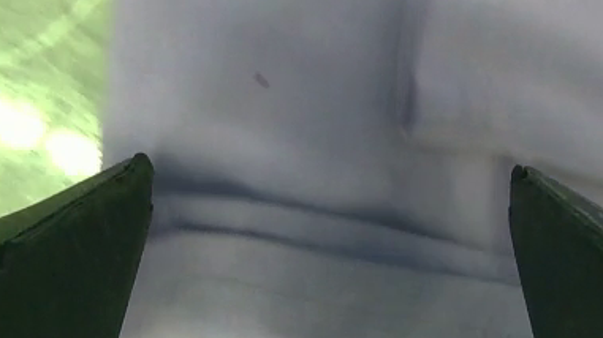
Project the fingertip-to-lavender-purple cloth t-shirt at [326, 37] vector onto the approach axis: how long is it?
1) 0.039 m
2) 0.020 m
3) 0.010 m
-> 1
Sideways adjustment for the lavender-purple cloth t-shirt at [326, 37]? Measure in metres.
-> 0.002 m to the left
